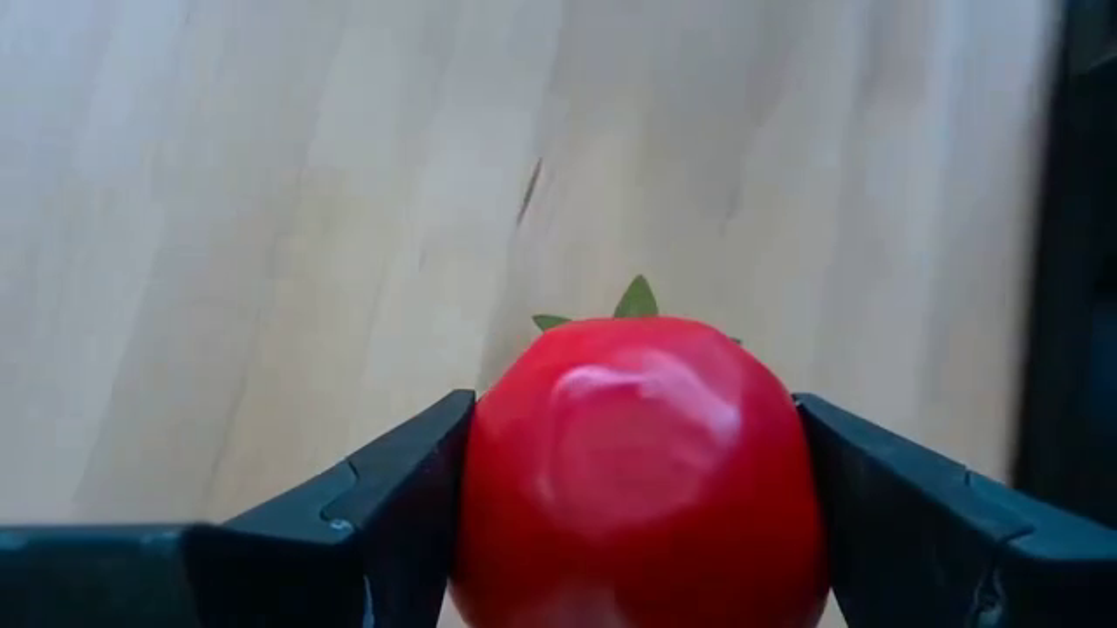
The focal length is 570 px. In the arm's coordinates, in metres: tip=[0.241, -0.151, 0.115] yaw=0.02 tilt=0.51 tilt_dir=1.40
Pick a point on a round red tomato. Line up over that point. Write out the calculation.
Round red tomato: at (637, 461)
Spot straight below the gripper: (615, 418)
Offset right in the picture ≈ -0.002 m
Offset up in the picture ≈ -0.005 m
Picture right, in the arm's axes = (cos(yaw), sin(yaw)) = (cos(0.02), sin(0.02)) = (1.000, 0.020)
Picture up, in the arm's axes = (-sin(yaw), cos(yaw)) = (-0.020, 1.000)
Move = offset right * picture right + offset up * picture up = -0.002 * (1.000, 0.020) + (-0.005) * (-0.020, 1.000) = (-0.002, -0.005) m
Target = tip + move = (0.241, -0.151) + (-0.002, -0.005) = (0.239, -0.156) m
Distance to move = sqrt((-0.002)^2 + (-0.005)^2) = 0.005 m
Lined up before moving (within 0.02 m)? 0.005 < 0.02, so yes
